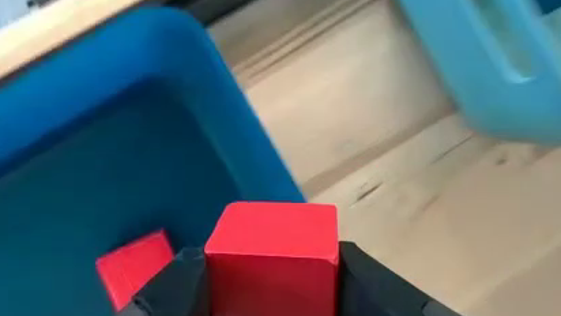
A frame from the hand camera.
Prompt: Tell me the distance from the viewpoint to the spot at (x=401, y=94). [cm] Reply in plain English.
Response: Looks like 22.8 centimeters.

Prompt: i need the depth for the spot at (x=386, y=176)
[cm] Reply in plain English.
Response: It's about 22.3 centimeters away.

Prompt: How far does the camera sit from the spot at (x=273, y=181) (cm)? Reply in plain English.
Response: I'd estimate 17.2 centimeters.

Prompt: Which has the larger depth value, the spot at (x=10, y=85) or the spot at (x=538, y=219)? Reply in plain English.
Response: Looks like the spot at (x=538, y=219).

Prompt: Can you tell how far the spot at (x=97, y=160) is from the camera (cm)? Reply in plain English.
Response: It's roughly 19.5 centimeters from the lens.

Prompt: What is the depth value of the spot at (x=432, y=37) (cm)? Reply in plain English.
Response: 21.2 centimeters from the camera.

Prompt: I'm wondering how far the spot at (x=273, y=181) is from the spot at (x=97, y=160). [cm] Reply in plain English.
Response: About 8.4 centimeters, straight-line.

